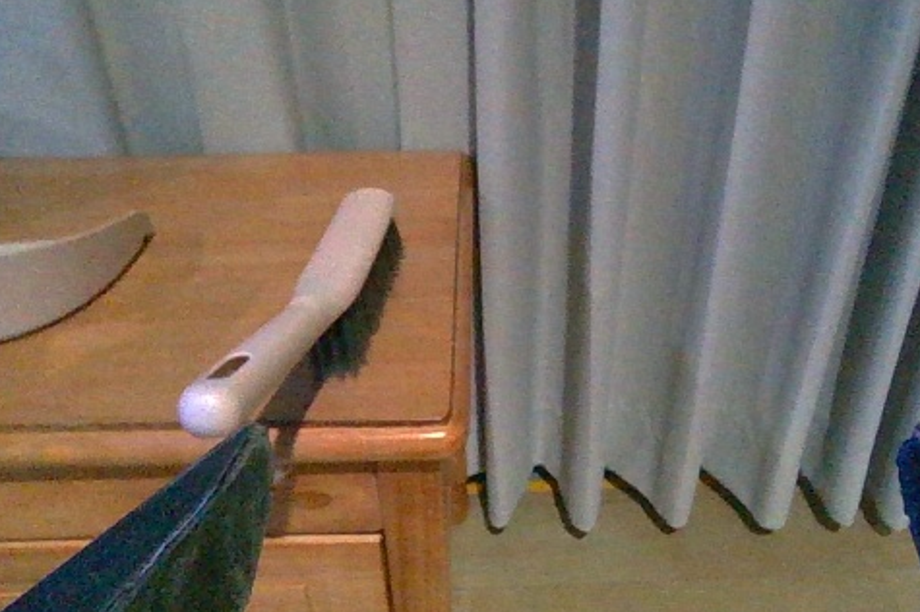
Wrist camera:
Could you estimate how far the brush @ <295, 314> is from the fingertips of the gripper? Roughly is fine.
about 0.31 m
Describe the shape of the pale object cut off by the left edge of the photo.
The visible part is curved and narrows to a tip at its right end.
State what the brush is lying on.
The brush is lying on top of a piece of wooden furniture.
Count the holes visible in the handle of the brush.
One hole
